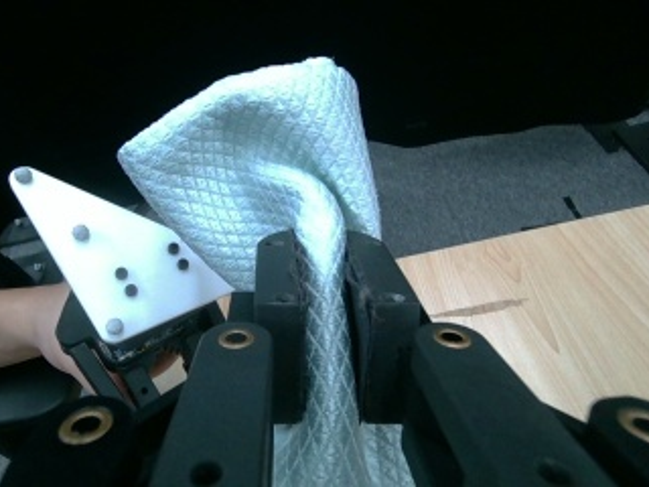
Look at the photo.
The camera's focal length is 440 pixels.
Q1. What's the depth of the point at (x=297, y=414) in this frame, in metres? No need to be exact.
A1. Around 0.08 metres

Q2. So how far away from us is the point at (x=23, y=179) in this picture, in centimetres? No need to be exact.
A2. Around 14 centimetres

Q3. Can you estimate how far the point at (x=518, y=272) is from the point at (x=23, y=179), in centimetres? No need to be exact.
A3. Around 42 centimetres

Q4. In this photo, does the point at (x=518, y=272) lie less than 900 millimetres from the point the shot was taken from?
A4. Yes

